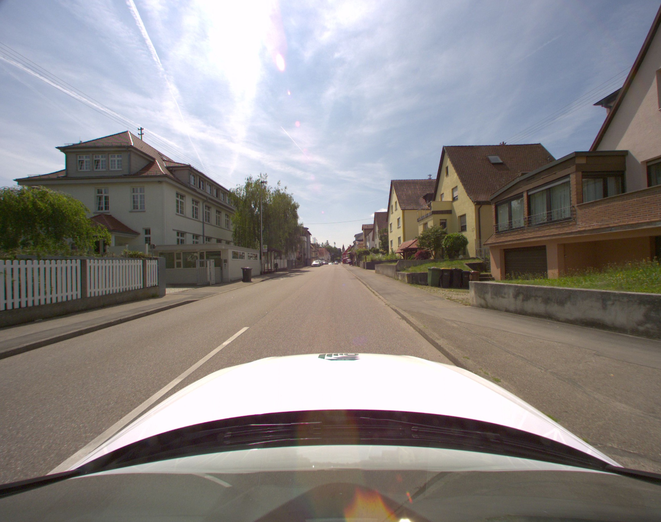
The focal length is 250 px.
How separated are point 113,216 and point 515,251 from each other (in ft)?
93.4

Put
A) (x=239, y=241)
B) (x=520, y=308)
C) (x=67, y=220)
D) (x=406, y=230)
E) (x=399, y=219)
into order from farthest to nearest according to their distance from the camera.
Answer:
(x=399, y=219) > (x=406, y=230) > (x=239, y=241) > (x=67, y=220) > (x=520, y=308)

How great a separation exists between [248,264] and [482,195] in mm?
20176

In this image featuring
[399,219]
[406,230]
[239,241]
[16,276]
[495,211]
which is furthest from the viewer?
[399,219]

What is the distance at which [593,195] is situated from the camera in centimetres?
945

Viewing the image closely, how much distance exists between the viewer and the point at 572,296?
15.7ft

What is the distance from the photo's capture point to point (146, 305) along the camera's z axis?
868 centimetres

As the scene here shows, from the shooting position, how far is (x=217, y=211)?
29.3 m

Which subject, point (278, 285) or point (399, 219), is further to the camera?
point (399, 219)

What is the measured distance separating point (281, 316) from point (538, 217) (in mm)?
11966

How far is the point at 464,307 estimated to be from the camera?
6671mm

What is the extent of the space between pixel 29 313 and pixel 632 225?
17.0 meters

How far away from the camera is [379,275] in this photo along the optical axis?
19.1 m

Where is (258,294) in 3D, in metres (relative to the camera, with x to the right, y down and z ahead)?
(-3.47, 1.58, 11.24)

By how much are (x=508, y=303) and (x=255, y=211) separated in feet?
93.8

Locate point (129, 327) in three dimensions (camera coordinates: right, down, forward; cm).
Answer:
(-522, 170, 626)

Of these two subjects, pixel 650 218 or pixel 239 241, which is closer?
pixel 650 218

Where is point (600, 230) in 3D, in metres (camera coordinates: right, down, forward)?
(8.89, -0.97, 8.29)

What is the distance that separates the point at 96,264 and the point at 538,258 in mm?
17814

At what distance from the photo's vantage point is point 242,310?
7.78 metres

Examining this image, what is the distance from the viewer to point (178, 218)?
2176cm

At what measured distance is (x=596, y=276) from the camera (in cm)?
558

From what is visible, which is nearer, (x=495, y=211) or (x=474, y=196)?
(x=495, y=211)
